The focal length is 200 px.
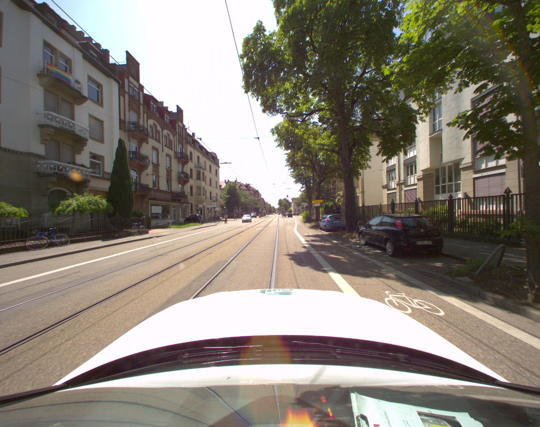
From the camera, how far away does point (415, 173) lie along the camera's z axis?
21.9m

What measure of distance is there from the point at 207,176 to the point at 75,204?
3817cm

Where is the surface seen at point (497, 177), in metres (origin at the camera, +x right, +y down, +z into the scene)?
(15.06, -2.33, 13.61)

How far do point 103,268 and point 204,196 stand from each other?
3944cm

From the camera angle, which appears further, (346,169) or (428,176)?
(428,176)

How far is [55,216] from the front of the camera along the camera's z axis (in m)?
13.4

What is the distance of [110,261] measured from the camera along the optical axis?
665 cm

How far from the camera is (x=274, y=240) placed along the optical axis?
1120 cm

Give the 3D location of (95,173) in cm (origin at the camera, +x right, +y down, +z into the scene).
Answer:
(-1753, -374, 1986)

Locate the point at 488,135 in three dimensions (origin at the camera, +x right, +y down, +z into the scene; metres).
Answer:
(4.30, -1.51, 4.05)

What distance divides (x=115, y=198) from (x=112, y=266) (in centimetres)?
1163

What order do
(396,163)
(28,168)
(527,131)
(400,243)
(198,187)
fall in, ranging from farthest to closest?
(198,187) > (396,163) > (28,168) > (400,243) > (527,131)

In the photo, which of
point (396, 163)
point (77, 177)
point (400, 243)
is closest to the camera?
point (400, 243)

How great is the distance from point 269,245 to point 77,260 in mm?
7184

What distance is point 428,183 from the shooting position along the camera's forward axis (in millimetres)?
20068

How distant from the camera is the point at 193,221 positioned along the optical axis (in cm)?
3247

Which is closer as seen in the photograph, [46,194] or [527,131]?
[527,131]

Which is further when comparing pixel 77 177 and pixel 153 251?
pixel 77 177

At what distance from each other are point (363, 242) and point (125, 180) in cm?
1716

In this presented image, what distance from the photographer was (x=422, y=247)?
6.65 metres

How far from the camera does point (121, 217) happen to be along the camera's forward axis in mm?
15029

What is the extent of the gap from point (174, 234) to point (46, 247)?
24.7 ft

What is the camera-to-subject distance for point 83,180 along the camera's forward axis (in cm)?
1654
